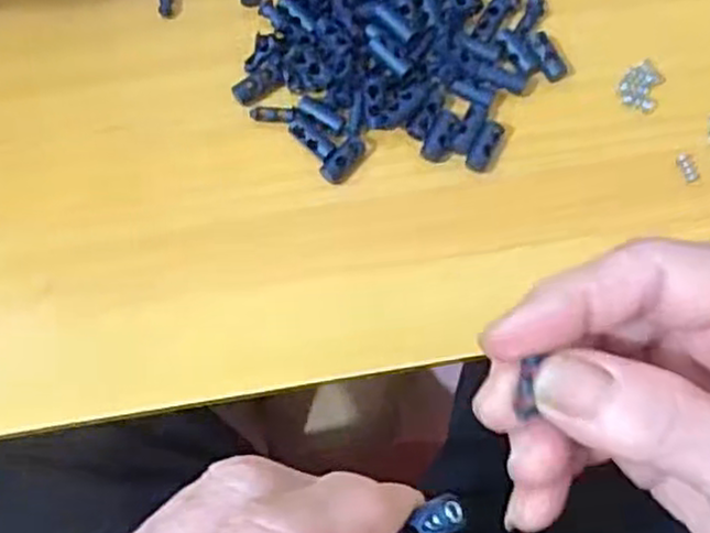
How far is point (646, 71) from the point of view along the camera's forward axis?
309 millimetres

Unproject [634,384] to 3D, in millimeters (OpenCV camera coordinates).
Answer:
(65, 28, 186)

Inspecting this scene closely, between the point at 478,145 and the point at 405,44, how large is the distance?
46mm

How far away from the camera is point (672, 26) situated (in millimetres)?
320

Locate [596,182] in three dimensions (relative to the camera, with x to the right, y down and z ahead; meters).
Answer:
(0.089, -0.031, 0.301)

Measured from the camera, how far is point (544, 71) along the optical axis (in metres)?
0.307

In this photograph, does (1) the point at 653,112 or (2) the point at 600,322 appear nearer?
(2) the point at 600,322

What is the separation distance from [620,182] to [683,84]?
0.155ft

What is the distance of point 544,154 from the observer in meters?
0.304

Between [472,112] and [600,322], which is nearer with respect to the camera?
[600,322]

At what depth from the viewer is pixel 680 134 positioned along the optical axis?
0.998 feet

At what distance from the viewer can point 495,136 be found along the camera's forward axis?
0.296 m

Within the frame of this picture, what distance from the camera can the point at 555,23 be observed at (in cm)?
31.6

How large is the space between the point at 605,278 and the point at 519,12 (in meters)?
0.157

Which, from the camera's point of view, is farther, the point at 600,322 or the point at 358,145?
the point at 358,145

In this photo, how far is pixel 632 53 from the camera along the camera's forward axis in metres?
0.313

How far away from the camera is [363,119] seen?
295 mm

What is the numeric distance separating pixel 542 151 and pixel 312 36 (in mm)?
96

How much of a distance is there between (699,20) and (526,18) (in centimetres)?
7.0

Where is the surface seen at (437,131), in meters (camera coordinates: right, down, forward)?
(0.030, -0.049, 0.294)
